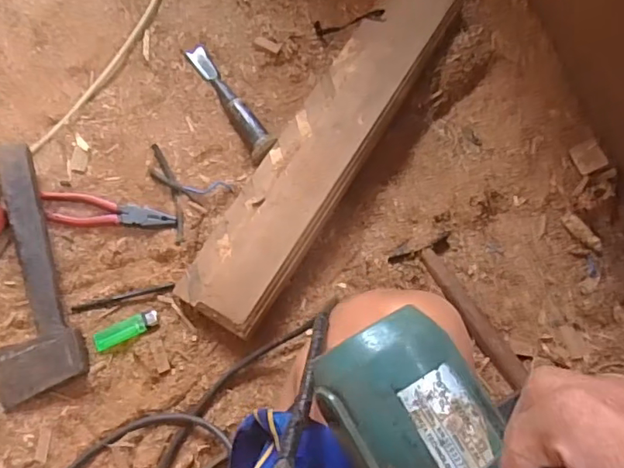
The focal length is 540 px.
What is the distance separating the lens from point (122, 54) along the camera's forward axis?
0.844m

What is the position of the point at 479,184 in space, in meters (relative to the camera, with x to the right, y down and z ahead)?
(0.240, -0.072, 0.774)

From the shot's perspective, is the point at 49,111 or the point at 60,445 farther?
the point at 49,111

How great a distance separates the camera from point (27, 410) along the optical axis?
0.652m

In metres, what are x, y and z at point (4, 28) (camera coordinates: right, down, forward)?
(-0.495, -0.331, 0.852)

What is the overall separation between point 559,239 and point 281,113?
0.438 metres

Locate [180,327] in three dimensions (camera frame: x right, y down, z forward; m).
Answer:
(-0.171, 0.121, 0.692)

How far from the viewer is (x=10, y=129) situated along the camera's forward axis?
0.798 m

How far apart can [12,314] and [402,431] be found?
0.607m

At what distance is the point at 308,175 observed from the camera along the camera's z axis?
0.722 m

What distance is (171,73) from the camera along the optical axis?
0.829 m

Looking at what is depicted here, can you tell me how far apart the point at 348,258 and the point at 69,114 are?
468 millimetres

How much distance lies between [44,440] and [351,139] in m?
0.546

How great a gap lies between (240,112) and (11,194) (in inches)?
12.86

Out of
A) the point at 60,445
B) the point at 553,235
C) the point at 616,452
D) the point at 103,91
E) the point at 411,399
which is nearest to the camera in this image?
the point at 616,452

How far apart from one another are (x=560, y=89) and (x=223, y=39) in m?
0.514

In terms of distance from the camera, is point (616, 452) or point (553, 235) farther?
point (553, 235)

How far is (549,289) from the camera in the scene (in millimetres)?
727

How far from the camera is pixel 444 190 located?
2.564 feet

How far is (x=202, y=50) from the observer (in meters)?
0.843

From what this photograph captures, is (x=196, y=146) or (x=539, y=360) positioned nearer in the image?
(x=539, y=360)

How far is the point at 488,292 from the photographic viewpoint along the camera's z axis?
0.728 meters

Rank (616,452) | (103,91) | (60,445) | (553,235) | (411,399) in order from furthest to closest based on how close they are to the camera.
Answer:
(103,91) → (553,235) → (60,445) → (411,399) → (616,452)
